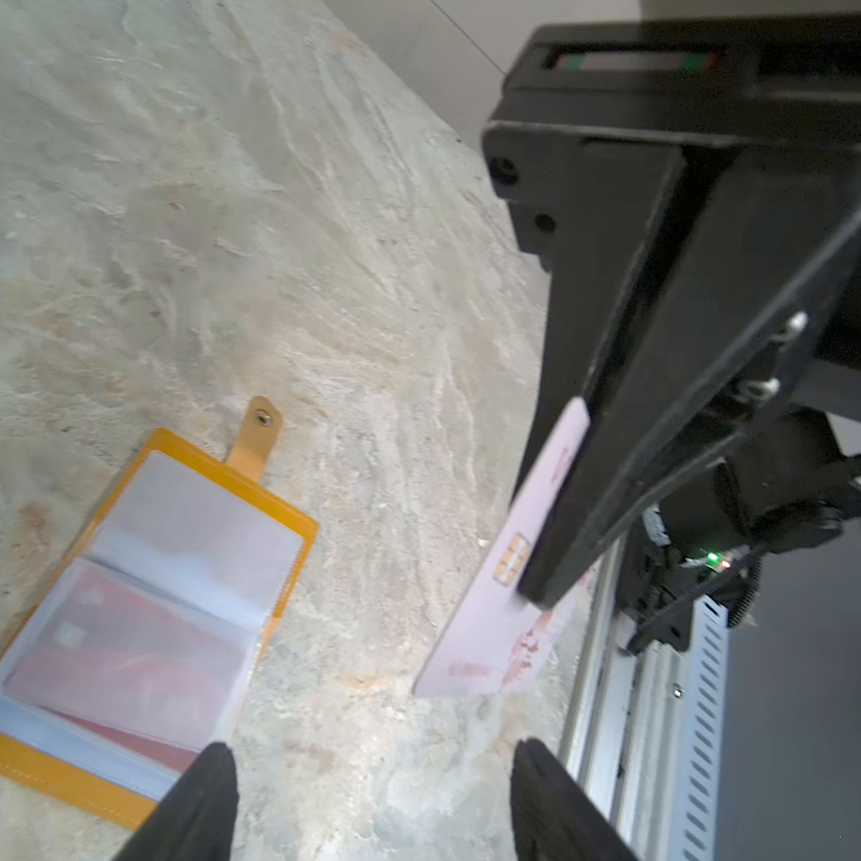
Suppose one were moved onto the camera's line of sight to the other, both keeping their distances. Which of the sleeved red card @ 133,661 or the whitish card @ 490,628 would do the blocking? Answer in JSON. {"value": "the whitish card"}
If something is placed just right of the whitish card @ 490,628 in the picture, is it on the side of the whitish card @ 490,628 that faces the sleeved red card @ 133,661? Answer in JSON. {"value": "no"}
